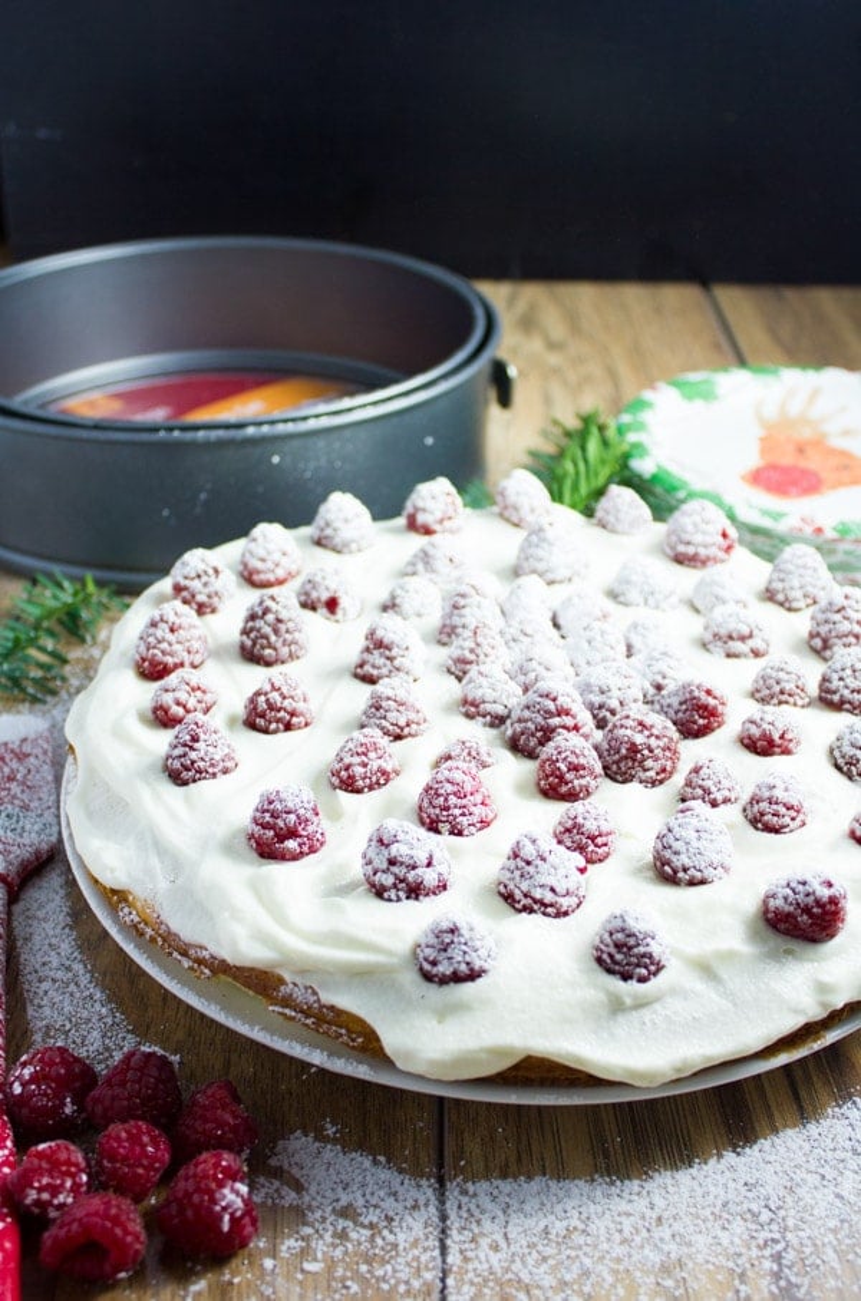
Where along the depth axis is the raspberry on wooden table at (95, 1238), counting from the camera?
42.7 cm
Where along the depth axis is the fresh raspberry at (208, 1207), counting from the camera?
43.3 cm
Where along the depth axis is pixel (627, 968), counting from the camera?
44.5 cm
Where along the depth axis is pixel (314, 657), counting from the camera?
55.9 cm
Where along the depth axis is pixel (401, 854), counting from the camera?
46.2 cm
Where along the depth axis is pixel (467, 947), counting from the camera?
44.4 cm
